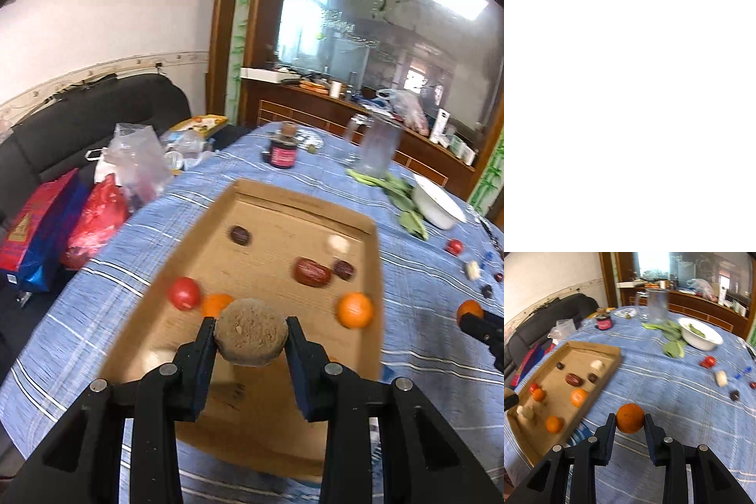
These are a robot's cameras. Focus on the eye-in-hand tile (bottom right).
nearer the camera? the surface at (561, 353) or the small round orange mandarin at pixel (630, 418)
The small round orange mandarin at pixel (630, 418)

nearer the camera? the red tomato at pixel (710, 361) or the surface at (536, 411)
The surface at (536, 411)

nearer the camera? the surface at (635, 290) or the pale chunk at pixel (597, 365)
The pale chunk at pixel (597, 365)

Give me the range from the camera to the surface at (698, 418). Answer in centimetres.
18.5 centimetres

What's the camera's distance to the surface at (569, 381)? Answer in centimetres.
24.1 centimetres

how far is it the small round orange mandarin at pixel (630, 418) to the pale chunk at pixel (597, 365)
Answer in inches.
7.6 inches

